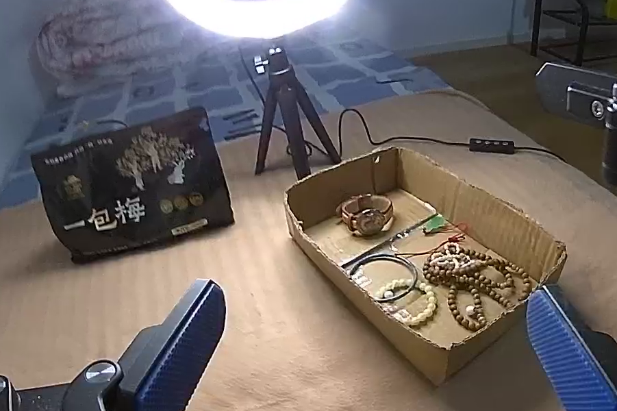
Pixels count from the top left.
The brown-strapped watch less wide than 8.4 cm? yep
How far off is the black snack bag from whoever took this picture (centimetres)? 44.8
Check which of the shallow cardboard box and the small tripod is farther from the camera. small tripod
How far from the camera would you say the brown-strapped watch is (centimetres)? 45.9
